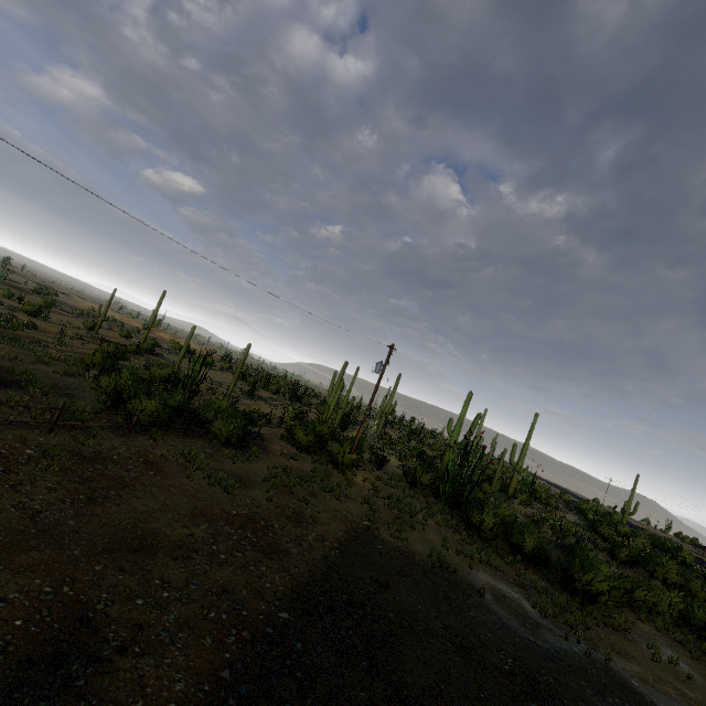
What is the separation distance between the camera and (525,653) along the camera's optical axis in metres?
8.92

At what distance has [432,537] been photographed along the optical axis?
15.5 meters

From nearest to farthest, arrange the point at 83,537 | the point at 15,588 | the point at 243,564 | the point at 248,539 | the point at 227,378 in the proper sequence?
1. the point at 15,588
2. the point at 83,537
3. the point at 243,564
4. the point at 248,539
5. the point at 227,378

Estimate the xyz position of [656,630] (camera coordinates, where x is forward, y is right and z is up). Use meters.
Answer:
(14.98, 12.89, -11.77)

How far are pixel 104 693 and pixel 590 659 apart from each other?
40.7 ft

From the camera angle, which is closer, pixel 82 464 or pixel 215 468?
pixel 82 464

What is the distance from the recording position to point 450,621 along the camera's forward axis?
8984 millimetres

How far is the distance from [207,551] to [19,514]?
11.6 ft

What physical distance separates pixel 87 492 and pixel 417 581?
9.20m

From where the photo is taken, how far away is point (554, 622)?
38.5 feet

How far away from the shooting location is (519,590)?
43.4 feet

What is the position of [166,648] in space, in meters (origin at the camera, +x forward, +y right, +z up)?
(4.97, -2.63, -4.15)

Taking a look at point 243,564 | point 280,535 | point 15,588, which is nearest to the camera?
point 15,588

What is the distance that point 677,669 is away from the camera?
39.3ft

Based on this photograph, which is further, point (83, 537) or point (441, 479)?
point (441, 479)

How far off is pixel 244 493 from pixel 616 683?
38.1ft

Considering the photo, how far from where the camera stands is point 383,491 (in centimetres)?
1984

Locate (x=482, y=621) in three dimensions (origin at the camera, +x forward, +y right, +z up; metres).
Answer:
(9.70, 3.56, -7.38)

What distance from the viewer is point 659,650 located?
13.0m

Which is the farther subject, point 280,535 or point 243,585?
point 280,535

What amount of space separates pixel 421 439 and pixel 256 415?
4770 cm

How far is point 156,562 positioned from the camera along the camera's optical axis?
6.78 meters

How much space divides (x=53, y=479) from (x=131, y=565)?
355 cm
